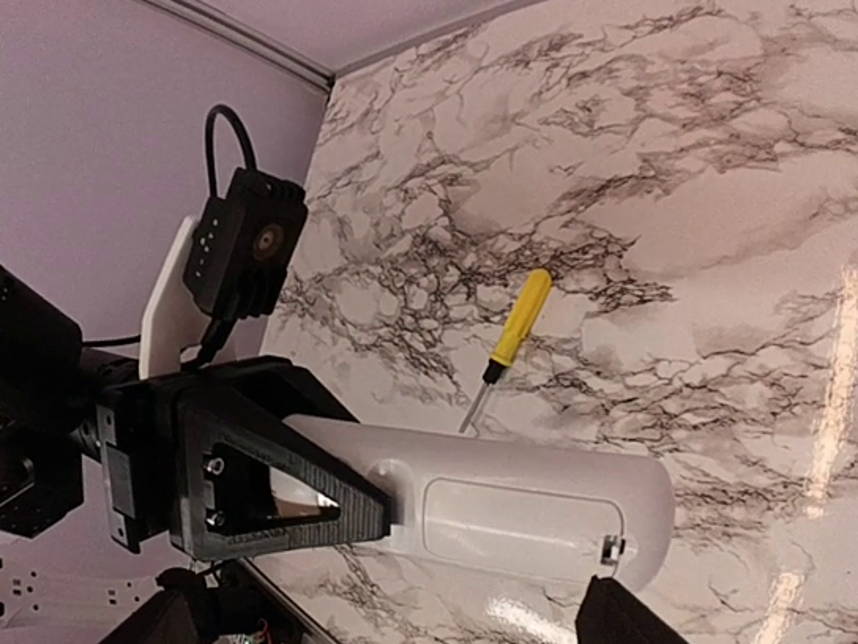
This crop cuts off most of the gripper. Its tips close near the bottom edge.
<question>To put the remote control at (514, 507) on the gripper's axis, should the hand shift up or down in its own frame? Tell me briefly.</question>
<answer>The gripper should go down.</answer>
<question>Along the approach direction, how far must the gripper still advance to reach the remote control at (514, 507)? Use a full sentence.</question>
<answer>The forward offset of the remote control at (514, 507) from the gripper's fingertips along the approach axis is 2.0 inches.</answer>
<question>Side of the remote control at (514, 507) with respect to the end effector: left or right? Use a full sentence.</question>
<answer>The side of the gripper that the remote control at (514, 507) is on is the right.</answer>
